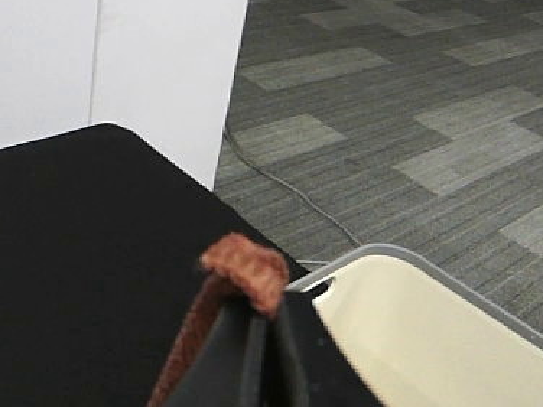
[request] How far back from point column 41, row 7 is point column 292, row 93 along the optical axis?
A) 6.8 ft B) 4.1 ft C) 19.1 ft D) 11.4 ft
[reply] A)
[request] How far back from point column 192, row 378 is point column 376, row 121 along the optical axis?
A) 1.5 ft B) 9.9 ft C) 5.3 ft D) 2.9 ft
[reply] B)
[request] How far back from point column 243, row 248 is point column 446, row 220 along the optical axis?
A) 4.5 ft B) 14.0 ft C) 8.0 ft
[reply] C)
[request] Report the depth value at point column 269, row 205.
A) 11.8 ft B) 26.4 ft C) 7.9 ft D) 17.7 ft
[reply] C)
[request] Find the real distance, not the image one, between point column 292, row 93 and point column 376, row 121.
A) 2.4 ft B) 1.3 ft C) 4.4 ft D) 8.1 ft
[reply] B)
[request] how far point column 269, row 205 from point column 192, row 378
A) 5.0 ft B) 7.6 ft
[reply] B)
